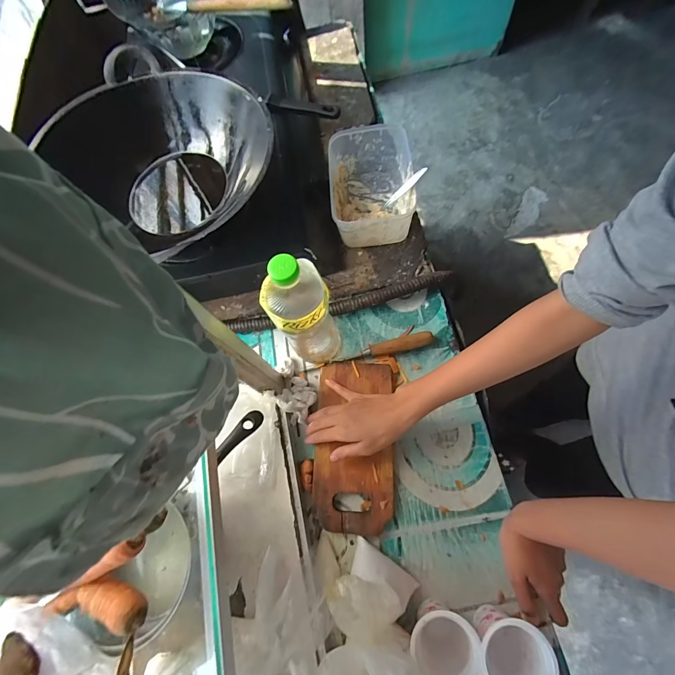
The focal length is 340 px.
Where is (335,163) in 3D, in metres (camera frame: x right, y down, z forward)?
(-0.004, -0.330, 0.628)

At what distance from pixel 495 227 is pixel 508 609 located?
1.44 metres

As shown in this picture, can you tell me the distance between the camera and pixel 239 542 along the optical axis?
0.45 meters

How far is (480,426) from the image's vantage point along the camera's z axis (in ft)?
1.63

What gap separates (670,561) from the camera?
0.25 metres

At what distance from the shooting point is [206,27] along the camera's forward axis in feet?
2.10

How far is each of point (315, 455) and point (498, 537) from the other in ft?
0.86

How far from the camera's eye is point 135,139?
21.32 inches

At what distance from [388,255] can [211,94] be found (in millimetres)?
381

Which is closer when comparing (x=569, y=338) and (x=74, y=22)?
(x=569, y=338)

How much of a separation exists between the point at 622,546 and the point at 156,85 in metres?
0.81

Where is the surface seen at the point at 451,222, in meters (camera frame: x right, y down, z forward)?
(0.512, -0.520, 1.510)

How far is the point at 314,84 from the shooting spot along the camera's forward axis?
0.76 metres

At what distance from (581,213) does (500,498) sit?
1.53 m

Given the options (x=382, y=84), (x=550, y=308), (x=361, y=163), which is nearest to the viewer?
(x=550, y=308)

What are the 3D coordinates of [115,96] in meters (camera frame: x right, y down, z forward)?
(-0.345, -0.375, 0.512)

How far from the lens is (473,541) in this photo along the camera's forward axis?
44.9 centimetres

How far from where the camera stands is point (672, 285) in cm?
25.2

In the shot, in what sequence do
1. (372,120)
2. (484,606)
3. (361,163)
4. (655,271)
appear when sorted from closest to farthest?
(655,271)
(484,606)
(361,163)
(372,120)

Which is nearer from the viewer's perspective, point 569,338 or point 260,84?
point 569,338

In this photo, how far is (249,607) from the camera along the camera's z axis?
1.382ft

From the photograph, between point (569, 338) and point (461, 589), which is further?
point (461, 589)

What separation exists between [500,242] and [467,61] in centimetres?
125.5
